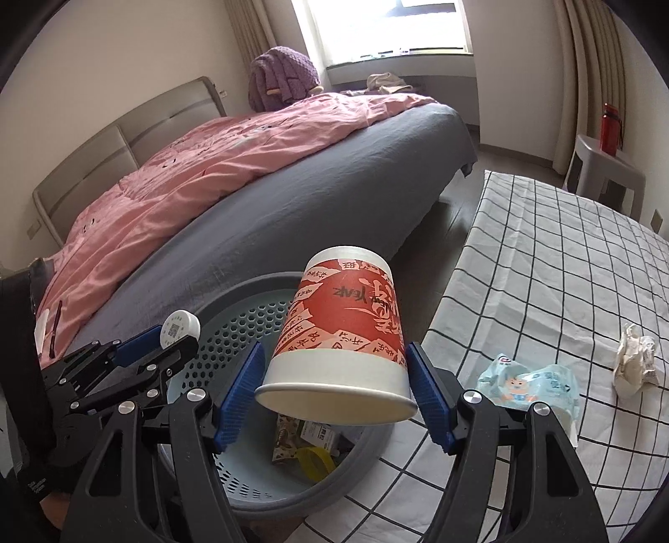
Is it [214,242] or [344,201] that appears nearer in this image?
[214,242]

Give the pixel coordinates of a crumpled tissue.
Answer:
(636,361)

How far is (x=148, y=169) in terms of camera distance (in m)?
1.327

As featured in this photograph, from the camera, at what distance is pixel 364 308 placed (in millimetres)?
106

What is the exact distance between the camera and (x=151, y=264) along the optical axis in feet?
1.198

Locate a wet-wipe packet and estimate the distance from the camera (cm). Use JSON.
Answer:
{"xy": [529, 386], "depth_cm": 13.5}

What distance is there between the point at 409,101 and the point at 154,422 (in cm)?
105.7

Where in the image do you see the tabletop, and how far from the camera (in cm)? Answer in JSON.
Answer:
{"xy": [544, 259], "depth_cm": 23.8}

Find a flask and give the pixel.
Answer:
(609, 130)

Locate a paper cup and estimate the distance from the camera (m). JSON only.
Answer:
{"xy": [343, 334], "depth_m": 0.096}

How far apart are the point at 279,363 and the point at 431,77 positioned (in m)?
2.324

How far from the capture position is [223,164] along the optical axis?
1.505 feet

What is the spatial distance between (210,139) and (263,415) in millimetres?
1506

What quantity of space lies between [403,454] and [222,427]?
0.146 metres

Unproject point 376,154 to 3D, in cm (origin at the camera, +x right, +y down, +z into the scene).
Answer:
(9.5, -28.3, 52.6)

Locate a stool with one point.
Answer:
(606, 171)

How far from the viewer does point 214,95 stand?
1.704 m

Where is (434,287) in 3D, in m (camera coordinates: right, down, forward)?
(0.340, 0.028, 0.830)

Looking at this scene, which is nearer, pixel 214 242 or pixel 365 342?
pixel 365 342

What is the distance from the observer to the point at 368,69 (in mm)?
1685

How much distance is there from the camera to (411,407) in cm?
9.1

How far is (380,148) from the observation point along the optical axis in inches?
21.23

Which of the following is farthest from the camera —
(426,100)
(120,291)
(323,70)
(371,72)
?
(323,70)
